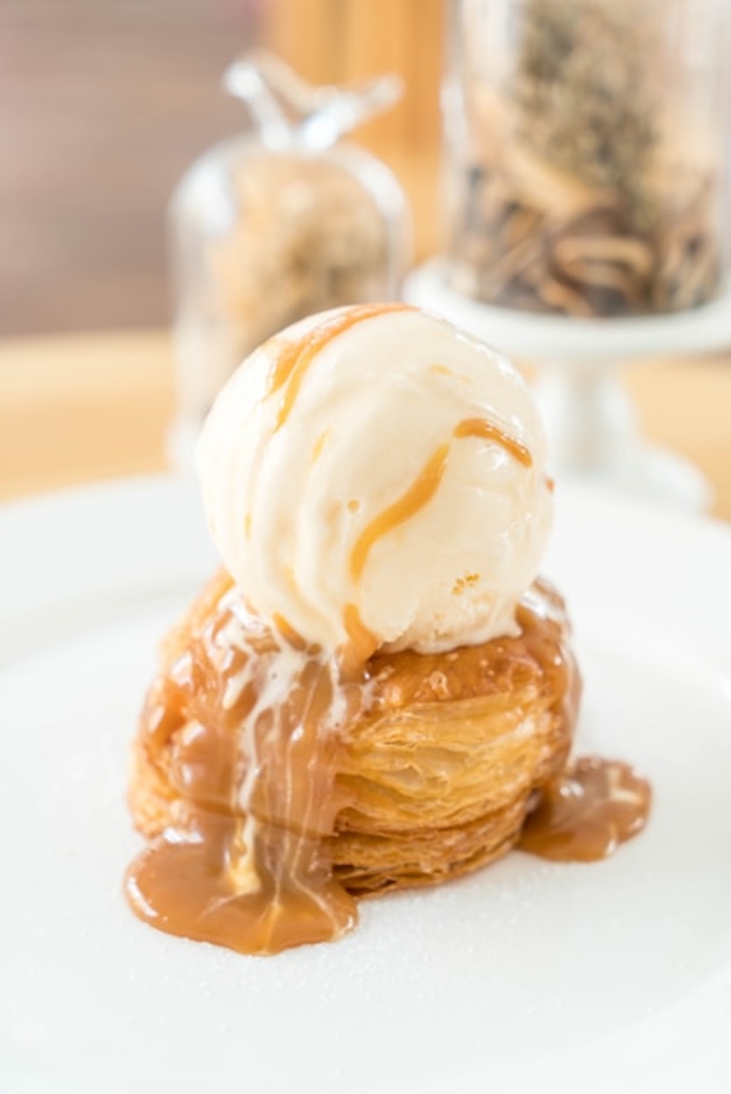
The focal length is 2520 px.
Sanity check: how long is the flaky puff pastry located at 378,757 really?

I'd say 0.075 m.

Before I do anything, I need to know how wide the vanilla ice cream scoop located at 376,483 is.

0.060 m wide.

